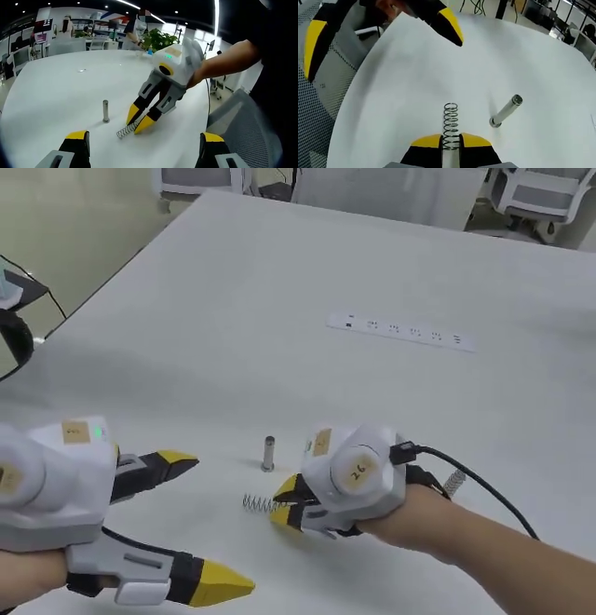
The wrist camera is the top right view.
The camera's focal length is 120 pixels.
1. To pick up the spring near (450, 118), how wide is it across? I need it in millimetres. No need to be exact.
About 18 millimetres
